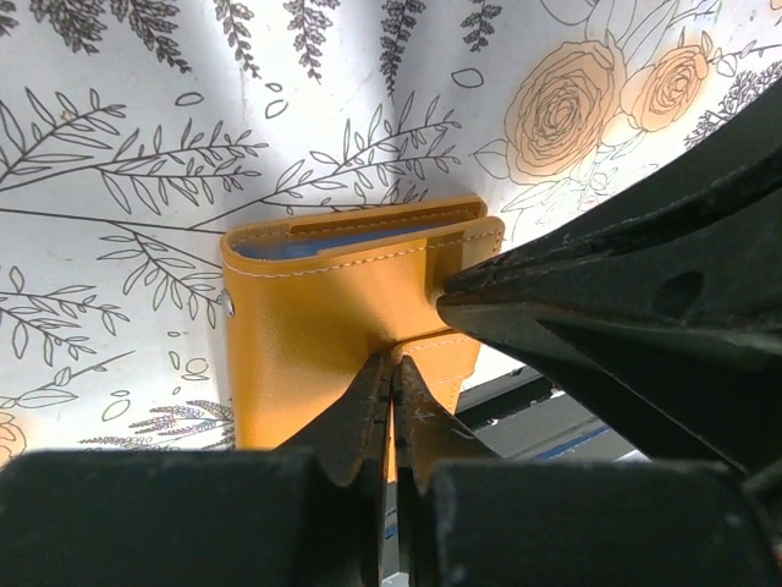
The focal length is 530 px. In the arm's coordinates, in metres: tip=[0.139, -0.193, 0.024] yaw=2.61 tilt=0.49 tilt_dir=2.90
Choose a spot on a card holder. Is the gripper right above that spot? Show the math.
Card holder: at (323, 313)
Going straight down, the gripper lands at: (362, 324)
Error right in the image ≈ -0.017 m
Error up in the image ≈ 0.025 m
Image right, in the arm's axes = (cos(yaw), sin(yaw)) = (cos(2.61), sin(2.61)) = (-0.862, 0.507)
Image up, in the arm's axes = (-sin(yaw), cos(yaw)) = (-0.507, -0.862)
Move = error right * image right + error up * image up = -0.017 * (-0.862, 0.507) + 0.025 * (-0.507, -0.862) = (0.002, -0.030) m
Target = tip + move = (0.139, -0.193) + (0.002, -0.030) = (0.141, -0.223) m
Length of the move = sqrt(0.002^2 + (-0.030)^2) = 0.030 m
Lined up (within 0.02 m)? 0.030 >= 0.02, so no
